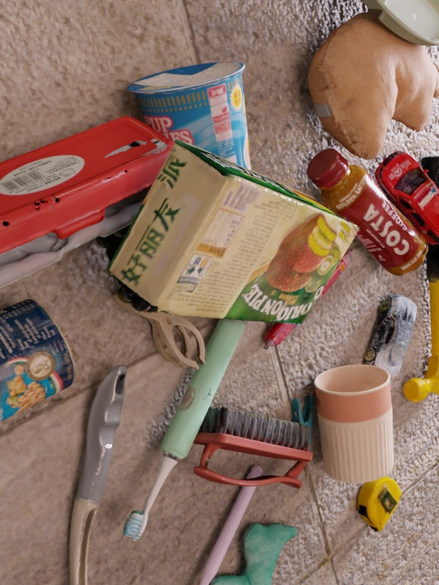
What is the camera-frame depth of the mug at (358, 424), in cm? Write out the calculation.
Edges: (351, 364), (360, 483)
True size across the view ≈ 13.3 cm
Apparent size = √((360 − 351)² + (483 − 364)²) = 119 px
Focal length ≈ 750 px
Distance = focal length × true size ÷ apparent size = 750 × 13.3 ÷ 119 = 83.8 cm
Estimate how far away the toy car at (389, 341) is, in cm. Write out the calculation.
Edges: (402, 295), (381, 368)
True size across the view ≈ 9.0 cm
Apparent size = √((402 − 381)² + (368 − 295)²) = 76 px
Distance = focal length × true size ÷ apparent size = 750 × 9.0 ÷ 76 = 88.8 cm
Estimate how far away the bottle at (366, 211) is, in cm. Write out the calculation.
Edges: (314, 155), (418, 267)
True size across the view ≈ 16.6 cm
Apparent size = √((418 − 314)² + (267 − 155)²) = 153 px
Distance = focal length × true size ÷ apparent size = 750 × 16.6 ÷ 153 = 81.4 cm
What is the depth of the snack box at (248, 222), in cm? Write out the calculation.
Edges: (142, 203), (320, 292)
True size across the view ≈ 16.8 cm
Apparent size = √((320 − 142)² + (292 − 203)²) = 199 px
Distance = focal length × true size ÷ apparent size = 750 × 16.8 ÷ 199 = 63.3 cm
